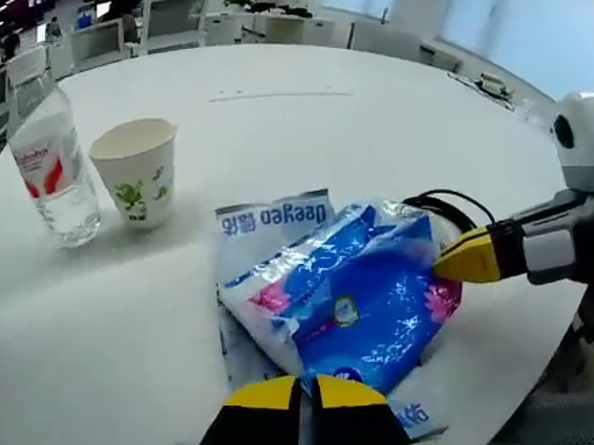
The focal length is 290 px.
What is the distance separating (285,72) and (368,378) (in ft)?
2.20

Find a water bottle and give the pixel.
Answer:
(52,178)

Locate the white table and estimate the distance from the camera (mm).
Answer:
[271,104], 469 mm

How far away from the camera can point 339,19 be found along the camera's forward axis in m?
3.23

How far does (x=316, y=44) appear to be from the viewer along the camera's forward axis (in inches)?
116.94

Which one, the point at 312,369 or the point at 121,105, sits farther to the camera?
the point at 121,105

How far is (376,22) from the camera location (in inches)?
107.66

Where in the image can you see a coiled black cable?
(450, 206)

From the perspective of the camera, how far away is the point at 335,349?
0.471 feet

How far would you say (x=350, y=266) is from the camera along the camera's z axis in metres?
0.17

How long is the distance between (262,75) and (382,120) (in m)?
0.30

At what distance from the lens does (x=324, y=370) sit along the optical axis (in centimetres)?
13.4

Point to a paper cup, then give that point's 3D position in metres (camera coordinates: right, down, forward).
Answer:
(138, 172), at (-0.117, -0.040, 0.189)

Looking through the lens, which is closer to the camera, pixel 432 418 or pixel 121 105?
pixel 432 418

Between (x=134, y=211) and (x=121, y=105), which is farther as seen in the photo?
(x=121, y=105)

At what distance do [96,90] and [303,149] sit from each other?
57.0cm

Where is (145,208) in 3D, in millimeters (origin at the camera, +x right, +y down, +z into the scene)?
(-125, -14, 215)

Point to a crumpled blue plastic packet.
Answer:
[339,301]

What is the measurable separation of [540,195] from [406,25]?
2953 millimetres

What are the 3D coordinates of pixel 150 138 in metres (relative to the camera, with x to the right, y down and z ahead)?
(-0.121, -0.072, 0.210)

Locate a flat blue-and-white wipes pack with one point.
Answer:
(271, 219)

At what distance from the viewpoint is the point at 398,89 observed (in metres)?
0.69

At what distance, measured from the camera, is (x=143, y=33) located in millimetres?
1354
